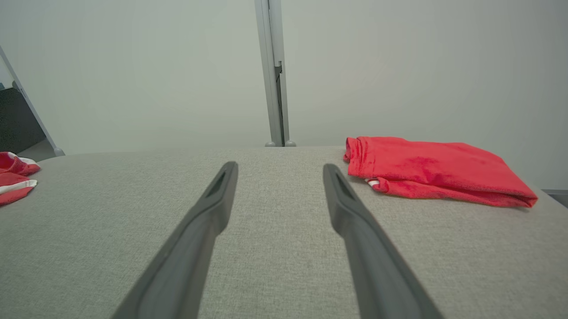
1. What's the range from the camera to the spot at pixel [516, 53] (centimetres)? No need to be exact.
52 centimetres.
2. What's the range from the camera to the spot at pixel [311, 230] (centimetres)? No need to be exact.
24 centimetres.
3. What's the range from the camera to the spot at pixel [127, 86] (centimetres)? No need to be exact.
73 centimetres.
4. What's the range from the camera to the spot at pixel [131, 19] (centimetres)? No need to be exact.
62 centimetres.
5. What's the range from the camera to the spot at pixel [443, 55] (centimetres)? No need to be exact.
56 centimetres.
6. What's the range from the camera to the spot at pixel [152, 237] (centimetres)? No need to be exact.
25 centimetres.
